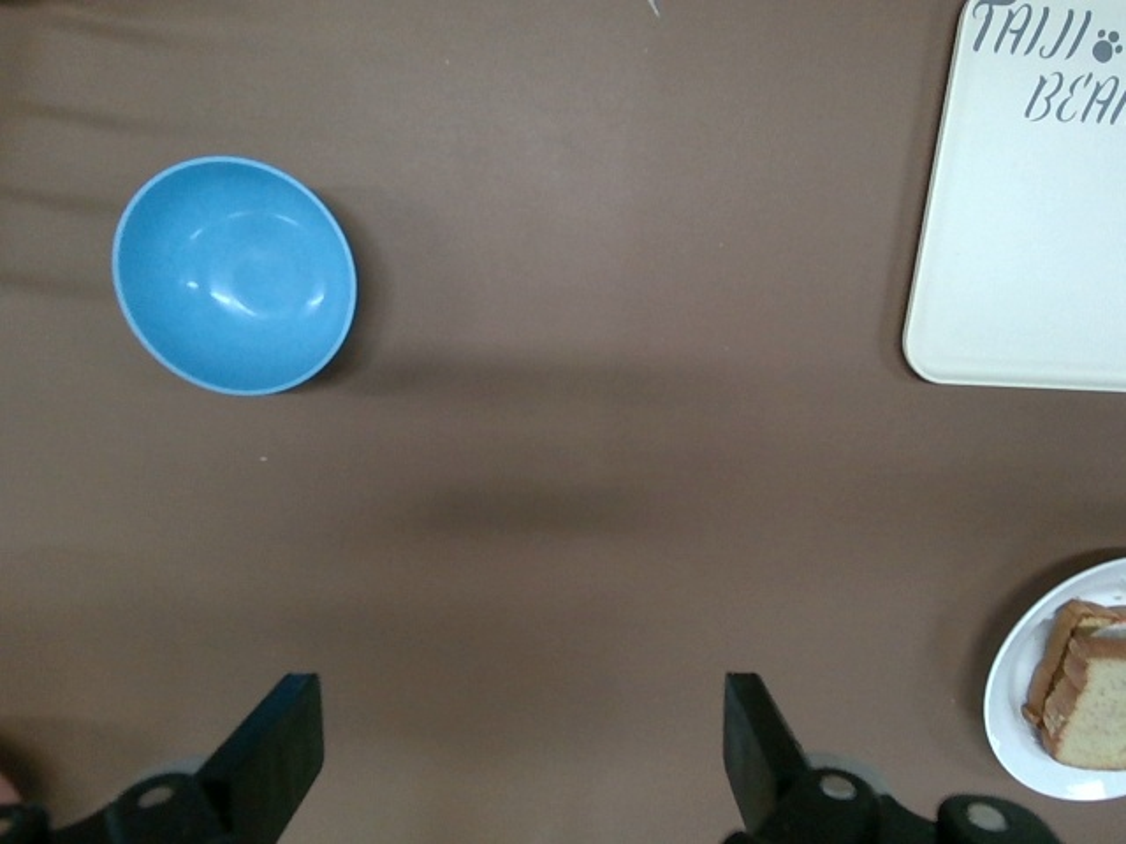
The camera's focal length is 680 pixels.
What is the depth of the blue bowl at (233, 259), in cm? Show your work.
Real size ≈ 13.3 cm
Edge pixels: (153, 356), (314, 195)
Apparent size = √((314 - 153)² + (356 - 195)²) = 228 px
Distance = focal length · real size / apparent size = 680 · 13.3 / 228 = 39.7 cm
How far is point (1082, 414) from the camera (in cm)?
50.8
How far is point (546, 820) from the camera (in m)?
0.560
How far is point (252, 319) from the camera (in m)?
0.432
